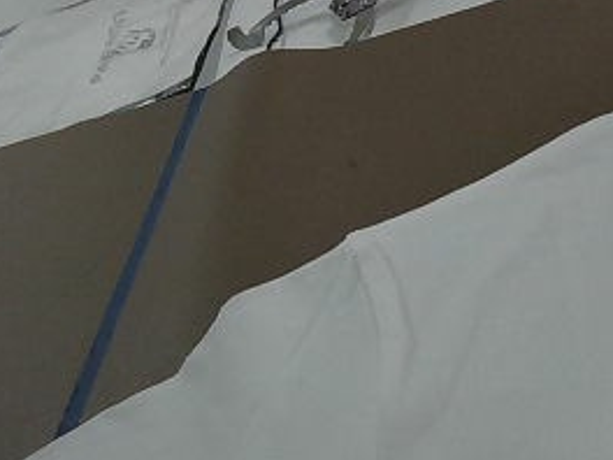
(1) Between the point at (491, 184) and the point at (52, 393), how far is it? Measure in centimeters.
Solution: 22.7 cm
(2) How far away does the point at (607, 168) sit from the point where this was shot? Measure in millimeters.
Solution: 456 mm or so.
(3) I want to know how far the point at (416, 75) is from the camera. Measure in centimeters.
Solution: Somewhere near 57.6 cm.
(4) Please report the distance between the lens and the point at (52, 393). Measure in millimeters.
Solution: Close to 514 mm.
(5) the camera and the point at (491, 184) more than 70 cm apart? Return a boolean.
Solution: false
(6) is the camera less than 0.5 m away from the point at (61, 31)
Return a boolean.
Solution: false
